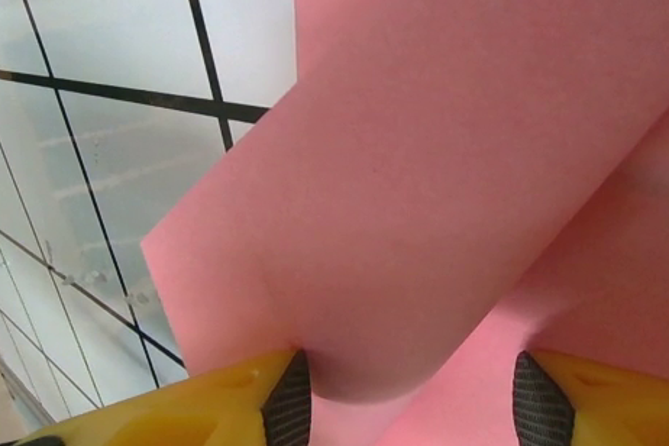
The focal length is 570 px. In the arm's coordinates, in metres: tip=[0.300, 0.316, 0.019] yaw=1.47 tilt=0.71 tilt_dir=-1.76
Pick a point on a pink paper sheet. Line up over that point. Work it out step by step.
Pink paper sheet: pixel (498, 32)
Spot straight below the gripper: (419, 376)
Error right in the image ≈ 0.012 m
Error up in the image ≈ 0.057 m
Image right, in the arm's axes = (cos(yaw), sin(yaw)) = (cos(1.47), sin(1.47)) = (0.101, 0.995)
Image up, in the arm's axes = (-sin(yaw), cos(yaw)) = (-0.995, 0.101)
Move = error right · image right + error up · image up = 0.012 · (0.101, 0.995) + 0.057 · (-0.995, 0.101) = (-0.056, 0.018) m
Target = tip + move = (0.300, 0.316) + (-0.056, 0.018) = (0.244, 0.334) m
Length of the move = √((-0.056)² + 0.018²) = 0.059 m
Lined up to begin with (within 0.02 m)? 0.059 ≥ 0.02, so no
